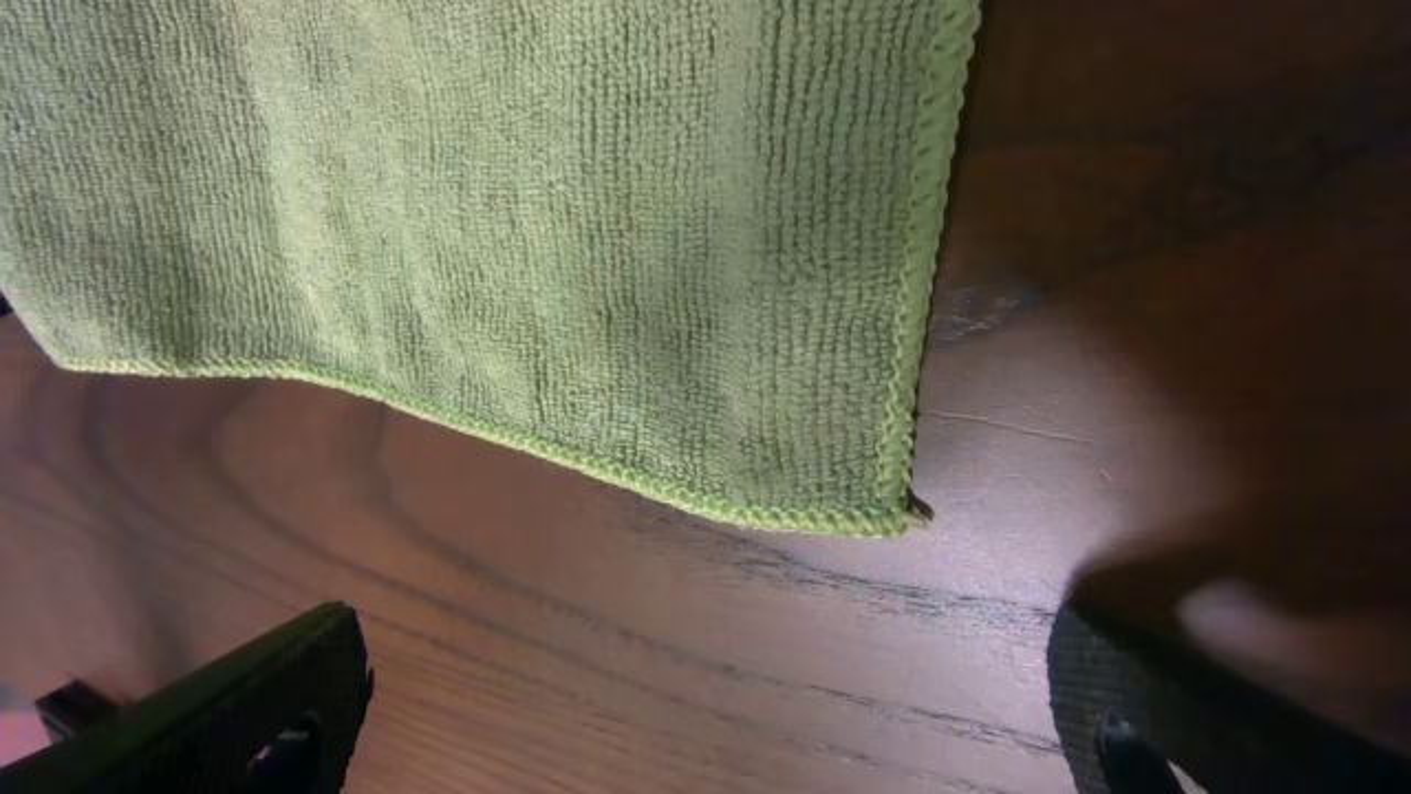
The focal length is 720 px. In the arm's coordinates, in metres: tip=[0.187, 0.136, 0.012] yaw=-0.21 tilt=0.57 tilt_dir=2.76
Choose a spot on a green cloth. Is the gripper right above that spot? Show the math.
Green cloth: pixel (545, 219)
Where the gripper would land: (789, 559)
Error right in the image: about -0.046 m
Error up in the image: about 0.052 m
Image right, in the arm's axes = (cos(yaw), sin(yaw)) = (cos(-0.21), sin(-0.21)) = (0.978, -0.208)
Image up, in the arm's axes = (-sin(yaw), cos(yaw)) = (0.208, 0.978)
Move = error right * image right + error up * image up = -0.046 * (0.978, -0.208) + 0.052 * (0.208, 0.978) = (-0.034, 0.060) m
New position = tip + move = (0.187, 0.136) + (-0.034, 0.060) = (0.153, 0.196) m
Length of the move = sqrt((-0.034)^2 + 0.060^2) = 0.069 m
Lined up (within 0.02 m)? 0.069 >= 0.02, so no
